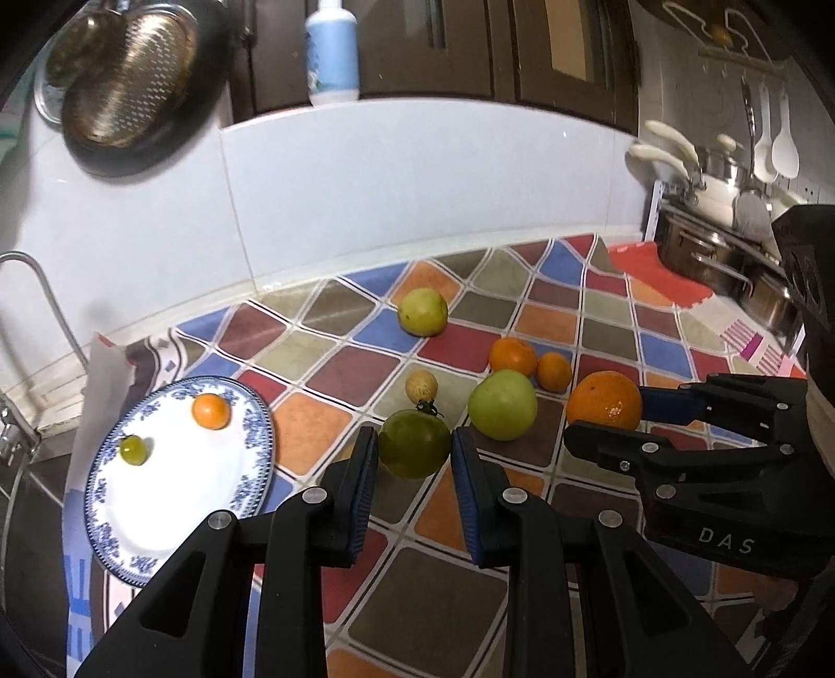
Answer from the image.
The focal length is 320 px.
To slide the blue-rimmed white plate at (x=178, y=481) away from the centre of the photo, which side of it should I push, left or right? right
To focus on the dark green tomato at (x=413, y=441) instead of the soap bottle at (x=343, y=88), should a photographer set the lens nearer or farther? nearer
Which way would a fan aimed from the soap bottle at (x=343, y=88) at the small orange at (x=607, y=399) push the air, left or right as seen by the camera? right
If the wrist rolled 180 degrees so the camera is upside down, would the small orange at (x=607, y=399) show up to the left or right of the dark green tomato at (x=413, y=441)? left
Does dragging the blue-rimmed white plate at (x=178, y=481) rightward take it away from the middle of the image? no
Suppose someone insists the small orange at (x=607, y=399) is not farther from the camera than the soap bottle at (x=343, y=88). Are they wrong or right? right
